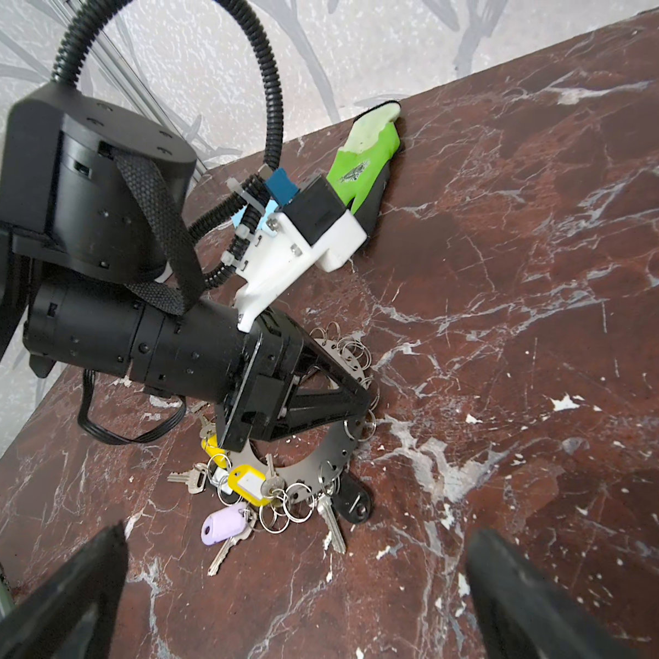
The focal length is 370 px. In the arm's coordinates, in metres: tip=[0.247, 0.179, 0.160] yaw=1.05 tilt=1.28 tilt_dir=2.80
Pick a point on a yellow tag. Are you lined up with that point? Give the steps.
Yellow tag: pixel (245, 482)
Where the gripper would land if it went straight down: (446, 625)
Error right in the image ≈ -0.122 m
Error up in the image ≈ 0.092 m
Image right, in the arm's axes = (cos(yaw), sin(yaw)) = (cos(1.05), sin(1.05)) = (0.498, 0.867)
Image up, in the arm's axes = (-sin(yaw), cos(yaw)) = (-0.867, 0.498)
Move = error right · image right + error up · image up = -0.122 · (0.498, 0.867) + 0.092 · (-0.867, 0.498) = (-0.141, -0.060) m
Goal = tip + move = (0.247, 0.179) + (-0.141, -0.060) = (0.106, 0.119) m
Length of the move = √((-0.141)² + (-0.060)²) = 0.153 m
Lined up (within 0.02 m)? 0.153 ≥ 0.02, so no
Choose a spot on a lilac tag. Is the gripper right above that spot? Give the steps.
Lilac tag: pixel (223, 525)
Where the gripper would land if it went straight down: (446, 625)
Error right in the image ≈ -0.150 m
Error up in the image ≈ 0.071 m
Image right, in the arm's axes = (cos(yaw), sin(yaw)) = (cos(1.05), sin(1.05)) = (0.498, 0.867)
Image up, in the arm's axes = (-sin(yaw), cos(yaw)) = (-0.867, 0.498)
Move = error right · image right + error up · image up = -0.150 · (0.498, 0.867) + 0.071 · (-0.867, 0.498) = (-0.136, -0.095) m
Goal = tip + move = (0.247, 0.179) + (-0.136, -0.095) = (0.111, 0.084) m
Length of the move = √((-0.136)² + (-0.095)²) = 0.166 m
Lined up (within 0.02 m)? 0.166 ≥ 0.02, so no
